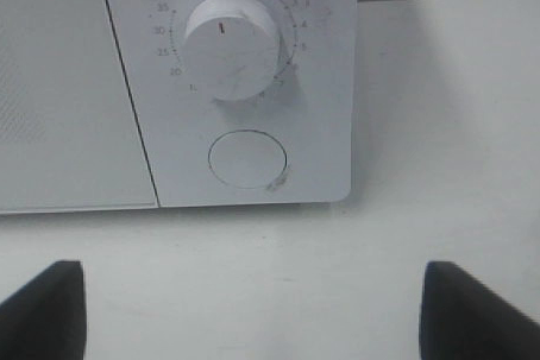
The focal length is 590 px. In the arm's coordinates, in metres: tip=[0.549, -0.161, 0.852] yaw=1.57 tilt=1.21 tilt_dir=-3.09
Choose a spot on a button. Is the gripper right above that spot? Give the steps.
Button: at (246, 159)
Where the gripper would land: below the image
Error right in the image ≈ -0.012 m
Error up in the image ≈ 0.128 m
Image right, in the arm's axes = (cos(yaw), sin(yaw)) = (cos(1.57), sin(1.57)) = (0.001, 1.000)
Image up, in the arm's axes = (-sin(yaw), cos(yaw)) = (-1.000, 0.001)
Move = error right * image right + error up * image up = -0.012 * (0.001, 1.000) + 0.128 * (-1.000, 0.001) = (-0.128, -0.012) m
Target = tip + move = (0.549, -0.161) + (-0.128, -0.012) = (0.421, -0.173) m
Distance to move = sqrt((-0.128)^2 + (-0.012)^2) = 0.129 m
Lined up (within 0.02 m)? 0.129 >= 0.02, so no
